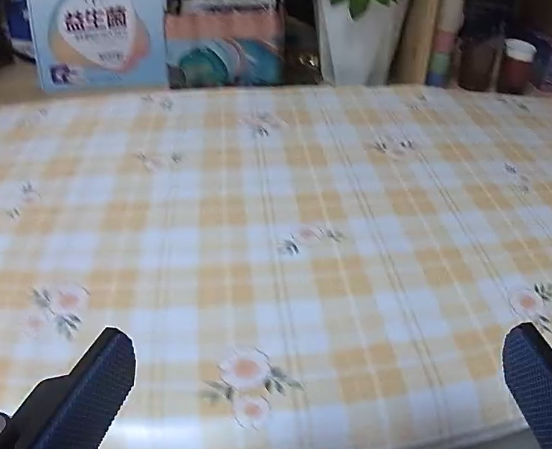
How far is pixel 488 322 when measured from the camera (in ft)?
1.225

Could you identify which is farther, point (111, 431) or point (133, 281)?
point (133, 281)

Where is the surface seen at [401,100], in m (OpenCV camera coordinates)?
(0.206, -0.204, 0.718)

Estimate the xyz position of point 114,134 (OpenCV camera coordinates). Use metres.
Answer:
(-0.229, -0.124, 0.610)

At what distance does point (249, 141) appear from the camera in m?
0.602

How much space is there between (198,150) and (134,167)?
0.283 ft

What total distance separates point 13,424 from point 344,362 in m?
0.302

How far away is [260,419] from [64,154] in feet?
1.456

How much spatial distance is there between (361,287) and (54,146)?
45.8 centimetres

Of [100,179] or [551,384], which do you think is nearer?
[551,384]

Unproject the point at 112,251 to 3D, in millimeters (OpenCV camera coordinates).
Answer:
(-162, 28, 435)

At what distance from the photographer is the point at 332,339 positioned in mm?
362

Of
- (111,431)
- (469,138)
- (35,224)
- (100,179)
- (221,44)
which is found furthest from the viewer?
(221,44)

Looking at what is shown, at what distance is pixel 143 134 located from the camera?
24.14 inches

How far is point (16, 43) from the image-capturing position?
0.910 meters

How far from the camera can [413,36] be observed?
742 millimetres

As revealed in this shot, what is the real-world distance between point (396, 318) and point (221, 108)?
432 mm

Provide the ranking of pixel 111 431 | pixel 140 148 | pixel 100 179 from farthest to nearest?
pixel 140 148
pixel 100 179
pixel 111 431

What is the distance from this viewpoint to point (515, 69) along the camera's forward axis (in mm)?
793

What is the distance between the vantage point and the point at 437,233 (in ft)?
1.529

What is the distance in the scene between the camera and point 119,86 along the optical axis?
81.3 centimetres

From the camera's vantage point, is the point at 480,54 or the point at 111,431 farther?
the point at 480,54

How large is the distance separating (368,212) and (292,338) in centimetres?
18.7
